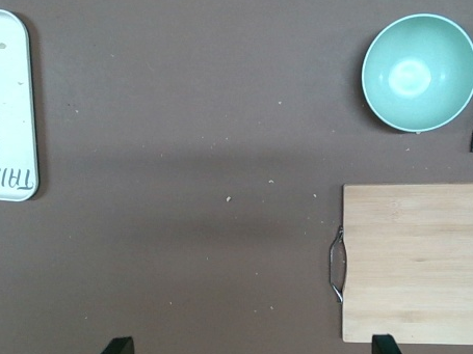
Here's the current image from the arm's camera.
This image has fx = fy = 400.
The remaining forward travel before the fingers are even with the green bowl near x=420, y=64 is 36.0 centimeters.
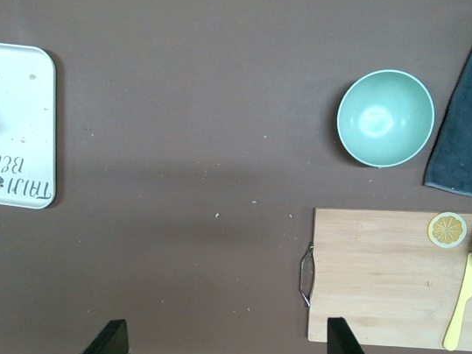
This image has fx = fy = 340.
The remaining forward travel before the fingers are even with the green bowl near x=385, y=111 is 36.2 centimeters.
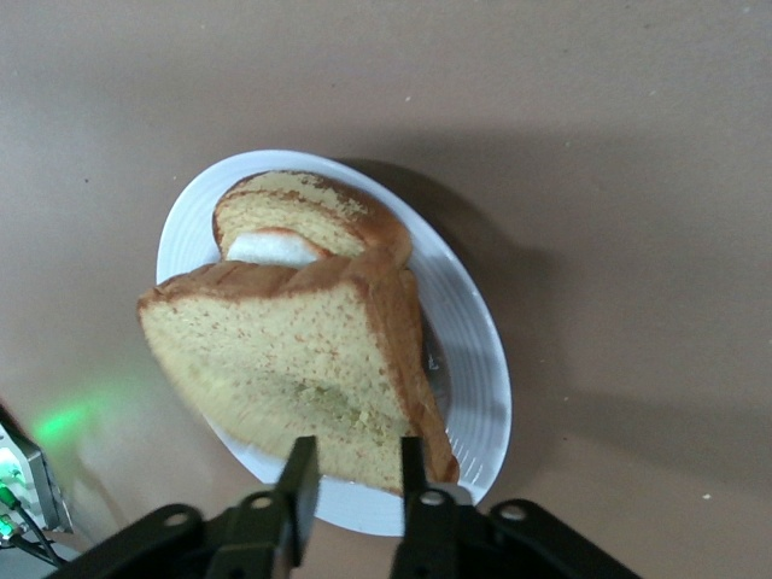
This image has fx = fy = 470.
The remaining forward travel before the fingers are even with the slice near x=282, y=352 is 3.4 centimeters.
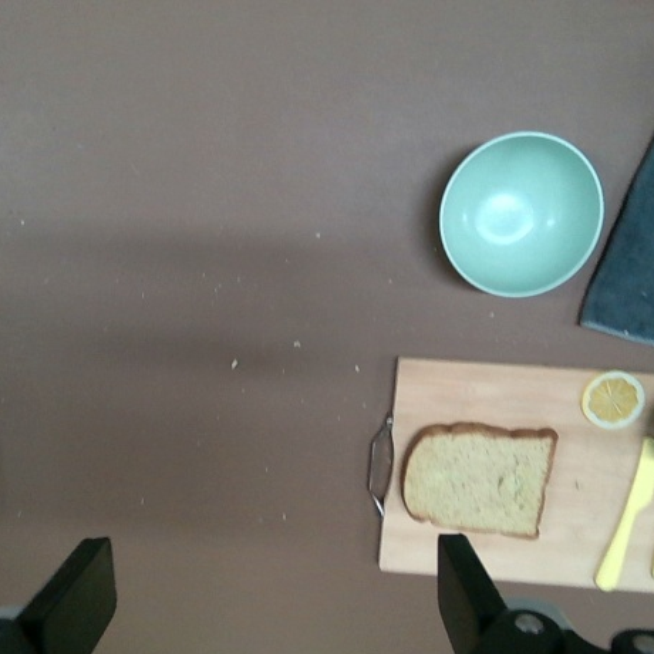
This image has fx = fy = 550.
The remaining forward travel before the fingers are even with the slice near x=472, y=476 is 36.5 centimeters.
